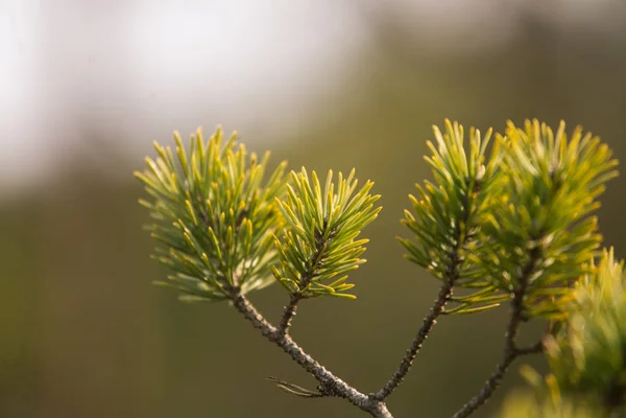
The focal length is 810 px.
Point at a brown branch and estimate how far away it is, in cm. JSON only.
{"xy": [433, 310], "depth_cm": 36.3}
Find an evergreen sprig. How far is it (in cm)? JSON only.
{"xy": [545, 214], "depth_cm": 32.6}
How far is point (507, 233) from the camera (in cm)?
33.4
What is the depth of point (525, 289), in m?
0.338
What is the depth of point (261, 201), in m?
0.445
